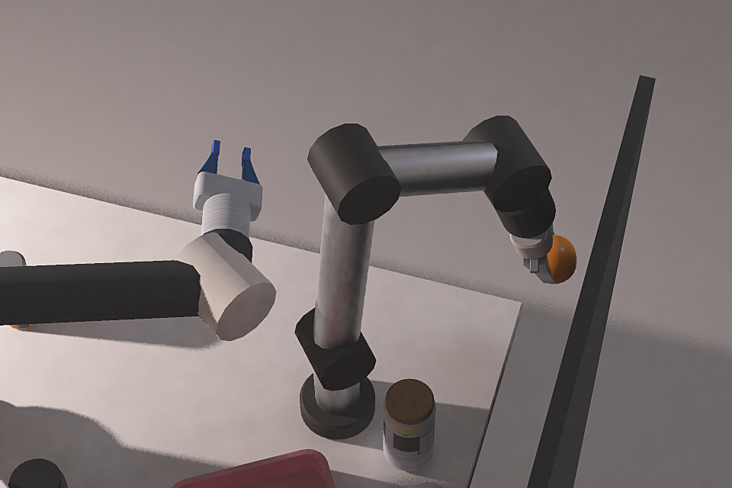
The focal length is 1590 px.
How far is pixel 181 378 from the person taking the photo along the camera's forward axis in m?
2.319

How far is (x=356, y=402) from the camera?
224.3 centimetres

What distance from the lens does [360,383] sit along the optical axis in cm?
227.1

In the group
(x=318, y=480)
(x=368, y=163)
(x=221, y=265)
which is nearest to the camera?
(x=368, y=163)

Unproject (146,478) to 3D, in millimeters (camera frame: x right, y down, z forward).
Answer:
(-307, 327, 2221)

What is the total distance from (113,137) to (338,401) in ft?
5.635

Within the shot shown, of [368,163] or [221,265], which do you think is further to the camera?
[221,265]

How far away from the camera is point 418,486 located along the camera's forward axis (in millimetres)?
2147

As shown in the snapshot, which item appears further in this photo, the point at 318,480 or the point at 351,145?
the point at 318,480

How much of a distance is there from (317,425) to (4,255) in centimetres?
51.4

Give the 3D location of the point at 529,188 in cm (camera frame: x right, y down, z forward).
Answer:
(20.0, -6.8, 194.9)

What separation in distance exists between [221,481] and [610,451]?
1279 mm

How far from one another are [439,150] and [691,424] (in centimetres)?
157.7

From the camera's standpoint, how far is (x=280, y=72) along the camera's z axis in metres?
3.889

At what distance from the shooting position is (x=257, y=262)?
8.014 feet

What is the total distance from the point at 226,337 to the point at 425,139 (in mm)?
1724

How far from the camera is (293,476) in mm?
2217

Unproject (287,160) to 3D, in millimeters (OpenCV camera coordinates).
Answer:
(-184, -195, 3720)

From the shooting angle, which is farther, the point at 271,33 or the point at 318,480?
the point at 271,33

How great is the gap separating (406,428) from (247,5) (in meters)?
2.111

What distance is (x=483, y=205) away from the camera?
3636 mm

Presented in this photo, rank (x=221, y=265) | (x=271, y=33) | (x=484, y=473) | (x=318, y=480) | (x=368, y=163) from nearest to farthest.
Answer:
(x=368, y=163) → (x=221, y=265) → (x=318, y=480) → (x=484, y=473) → (x=271, y=33)

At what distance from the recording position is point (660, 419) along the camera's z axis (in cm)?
329.5
